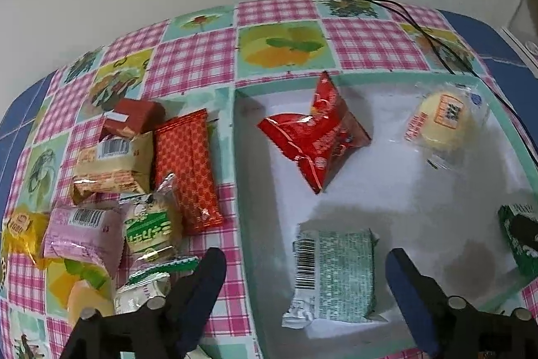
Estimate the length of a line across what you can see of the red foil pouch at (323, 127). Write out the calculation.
Physical size ~ 6.0 cm
Edges: (288, 158), (347, 107)
Size in the image = sqrt((347 - 288)**2 + (158 - 107)**2) = 78 px
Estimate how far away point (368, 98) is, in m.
0.251
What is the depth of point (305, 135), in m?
0.181
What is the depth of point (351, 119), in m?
0.196
